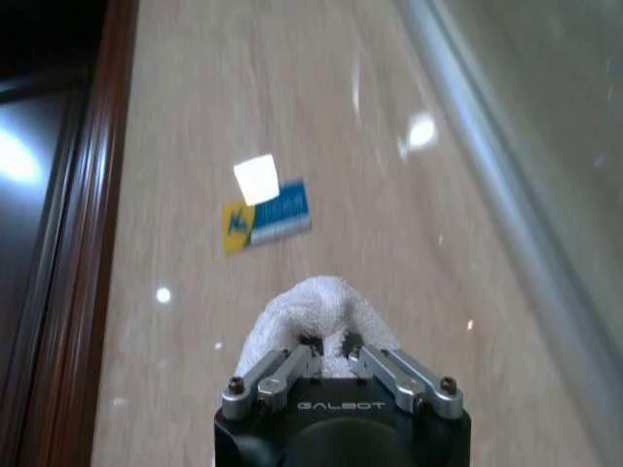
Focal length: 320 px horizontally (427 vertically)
Operator: Pick the farther one: pixel (531,411) or pixel (340,342). Return JSON.
Robot: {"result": "pixel (531,411)"}
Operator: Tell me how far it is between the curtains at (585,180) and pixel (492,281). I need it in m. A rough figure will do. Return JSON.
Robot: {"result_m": null}
Operator: Determine the distance from pixel (238,279) to the towel at (322,302). I need it in m. A rough figure will do. Return JSON.
Robot: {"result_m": 0.20}
